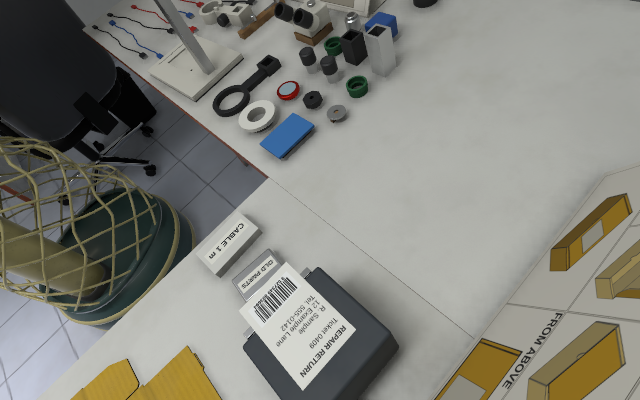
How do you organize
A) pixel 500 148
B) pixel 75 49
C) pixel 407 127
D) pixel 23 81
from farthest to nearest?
pixel 75 49 → pixel 23 81 → pixel 407 127 → pixel 500 148

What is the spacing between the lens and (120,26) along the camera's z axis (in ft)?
3.687

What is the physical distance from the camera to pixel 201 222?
1.611 metres

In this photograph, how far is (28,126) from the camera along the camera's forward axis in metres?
1.310

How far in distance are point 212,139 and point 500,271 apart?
1710 millimetres

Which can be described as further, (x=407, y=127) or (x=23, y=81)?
(x=23, y=81)

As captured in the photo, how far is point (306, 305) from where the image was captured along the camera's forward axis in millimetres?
388

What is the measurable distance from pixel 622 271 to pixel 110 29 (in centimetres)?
137.0

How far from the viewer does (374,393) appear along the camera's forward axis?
15.47 inches

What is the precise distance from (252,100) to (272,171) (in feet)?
0.661

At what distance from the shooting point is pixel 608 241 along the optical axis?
0.332m

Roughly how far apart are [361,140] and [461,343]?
13.02 inches

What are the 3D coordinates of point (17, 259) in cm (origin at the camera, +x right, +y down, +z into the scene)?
(-86.1, 16.9, 102.9)

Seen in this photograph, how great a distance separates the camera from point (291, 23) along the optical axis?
2.498 ft

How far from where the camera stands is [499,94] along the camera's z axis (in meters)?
0.554

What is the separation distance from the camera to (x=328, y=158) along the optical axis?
589mm

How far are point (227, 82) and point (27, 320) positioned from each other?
1.588 meters

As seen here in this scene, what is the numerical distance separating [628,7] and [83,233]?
1.763 m

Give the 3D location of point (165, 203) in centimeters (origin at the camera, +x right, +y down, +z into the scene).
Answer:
(-64.7, 1.5, 151.3)

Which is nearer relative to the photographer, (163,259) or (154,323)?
(154,323)

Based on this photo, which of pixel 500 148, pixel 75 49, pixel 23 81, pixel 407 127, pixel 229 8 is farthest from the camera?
pixel 75 49

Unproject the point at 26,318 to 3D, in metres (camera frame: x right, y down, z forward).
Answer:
(-1.315, 0.531, 1.620)

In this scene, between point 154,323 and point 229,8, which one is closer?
point 154,323
